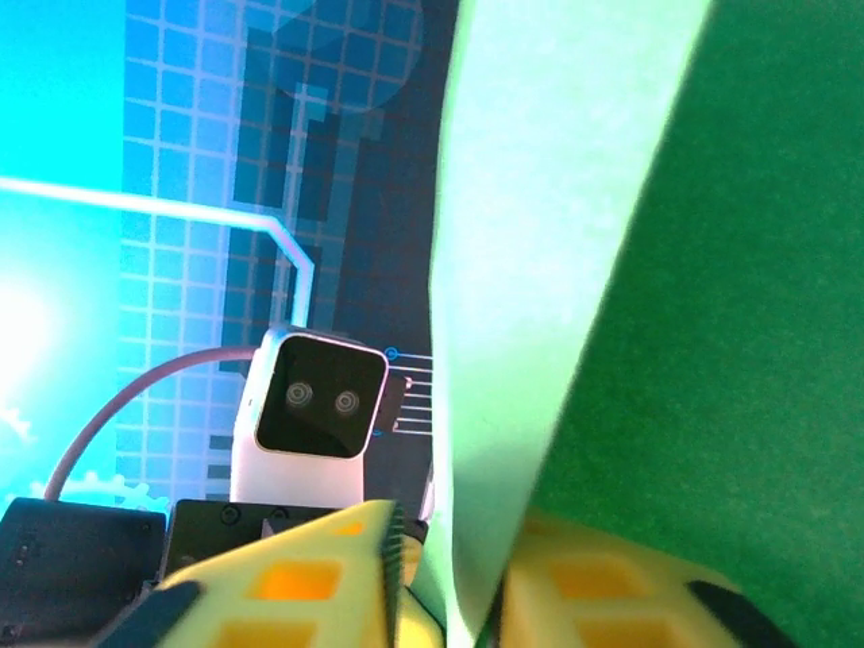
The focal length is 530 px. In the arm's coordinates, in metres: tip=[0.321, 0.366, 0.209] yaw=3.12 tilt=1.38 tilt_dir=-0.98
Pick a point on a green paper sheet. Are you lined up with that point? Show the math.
Green paper sheet: at (567, 270)
Spot straight below the gripper: (728, 534)
Gap right in the image ~ 0.051 m (measured parallel to the ground, though from here the point appears left of the landing spot)
Gap up in the image ~ 0.021 m
Image right, in the arm's axes = (cos(yaw), sin(yaw)) = (cos(3.12), sin(3.12)) = (-1.000, 0.022)
Image up, in the arm's axes = (-sin(yaw), cos(yaw)) = (-0.022, -1.000)
Move = gap right * image right + gap up * image up = 0.051 * (-1.000, 0.022) + 0.021 * (-0.022, -1.000) = (-0.051, -0.020) m
Goal = tip + move = (0.321, 0.366) + (-0.051, -0.020) = (0.270, 0.346) m
Distance to move = sqrt((-0.051)**2 + (-0.020)**2) = 0.055 m
Lined up (within 0.02 m)? 0.055 >= 0.02, so no
